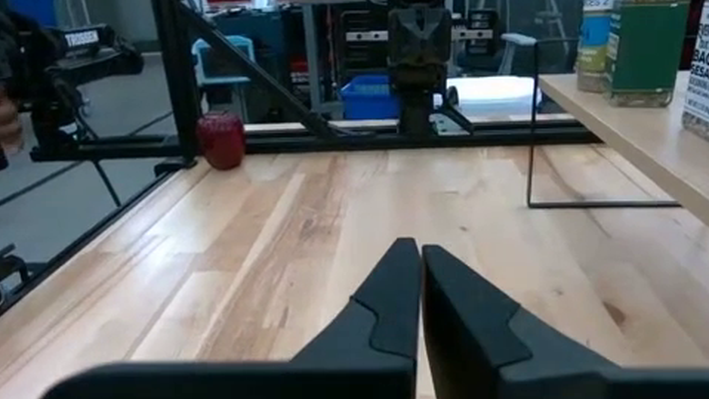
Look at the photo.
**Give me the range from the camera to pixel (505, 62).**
108.8 in

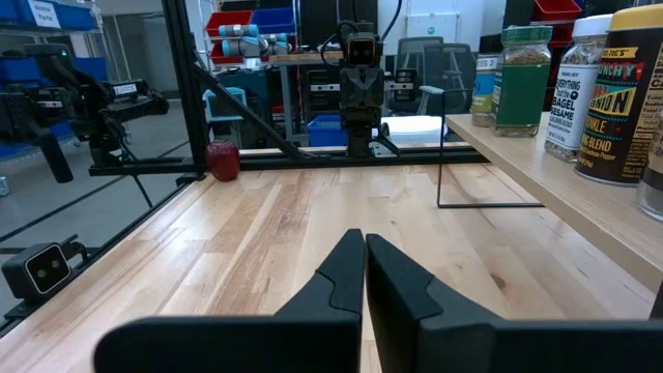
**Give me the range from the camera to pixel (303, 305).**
2.4 in

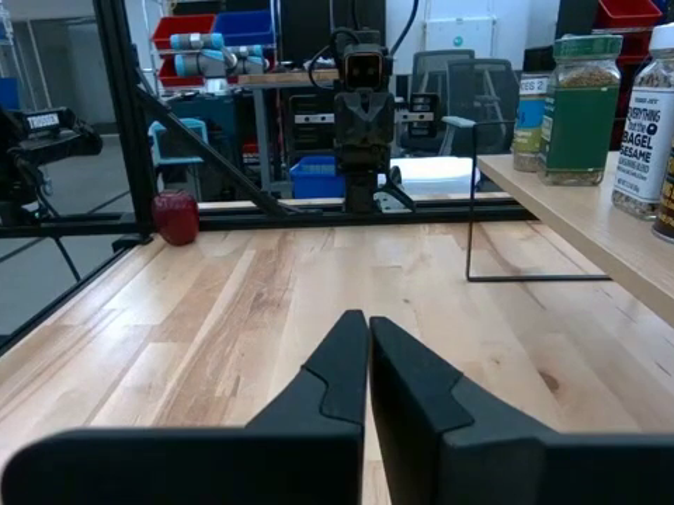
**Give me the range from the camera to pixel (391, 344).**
3.4 in

